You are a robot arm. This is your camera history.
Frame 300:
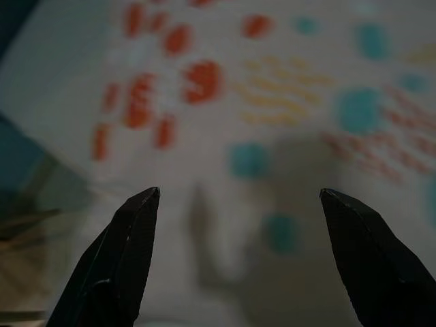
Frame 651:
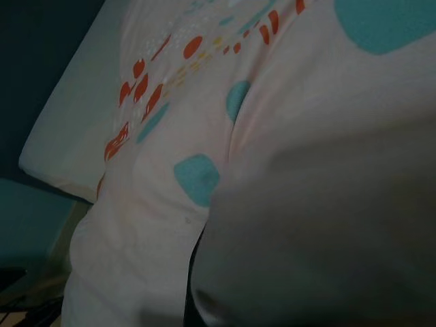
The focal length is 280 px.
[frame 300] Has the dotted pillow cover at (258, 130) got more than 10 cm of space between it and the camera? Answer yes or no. yes
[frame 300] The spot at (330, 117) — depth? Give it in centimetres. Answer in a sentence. The camera is separated from the spot at (330, 117) by 17.7 cm.
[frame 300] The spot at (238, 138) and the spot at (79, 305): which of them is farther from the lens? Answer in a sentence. Comparing how far the spot at (238, 138) and the spot at (79, 305) are from the camera, the farther is the spot at (238, 138).
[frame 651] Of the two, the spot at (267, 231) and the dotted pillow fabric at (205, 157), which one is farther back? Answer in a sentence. Between the spot at (267, 231) and the dotted pillow fabric at (205, 157), the object deeper in the scene is the dotted pillow fabric at (205, 157).
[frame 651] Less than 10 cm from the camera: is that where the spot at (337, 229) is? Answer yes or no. yes
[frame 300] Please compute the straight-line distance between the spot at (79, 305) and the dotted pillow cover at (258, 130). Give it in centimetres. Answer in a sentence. The segment joining the spot at (79, 305) and the dotted pillow cover at (258, 130) has a length of 14.9 cm.
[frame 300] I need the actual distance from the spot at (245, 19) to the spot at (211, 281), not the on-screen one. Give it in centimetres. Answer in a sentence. The distance from the spot at (245, 19) to the spot at (211, 281) is 19.9 cm.
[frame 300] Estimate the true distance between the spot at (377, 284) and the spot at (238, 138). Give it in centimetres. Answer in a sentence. As the crow flies, the spot at (377, 284) to the spot at (238, 138) is 12.9 cm.
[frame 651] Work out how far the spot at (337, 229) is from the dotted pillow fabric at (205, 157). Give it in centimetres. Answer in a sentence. The vector from the spot at (337, 229) to the dotted pillow fabric at (205, 157) has a length of 5.8 cm.
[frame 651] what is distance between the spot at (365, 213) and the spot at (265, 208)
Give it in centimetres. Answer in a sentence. distance from the spot at (365, 213) to the spot at (265, 208) is roughly 2.7 cm
